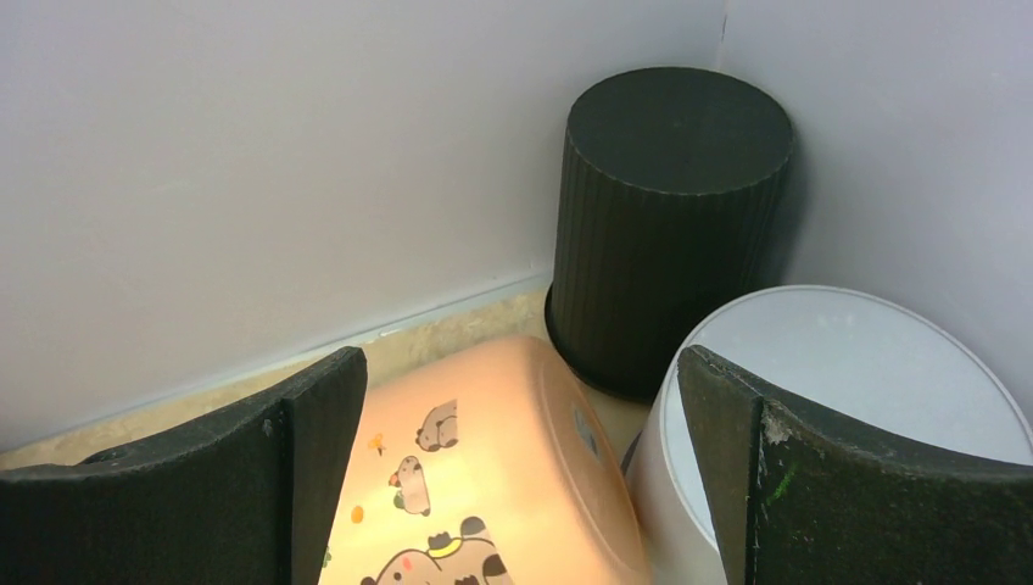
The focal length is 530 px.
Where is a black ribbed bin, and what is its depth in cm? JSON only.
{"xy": [670, 207], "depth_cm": 39.1}
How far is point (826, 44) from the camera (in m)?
0.376
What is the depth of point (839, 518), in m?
0.075
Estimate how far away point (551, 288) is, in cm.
64.3
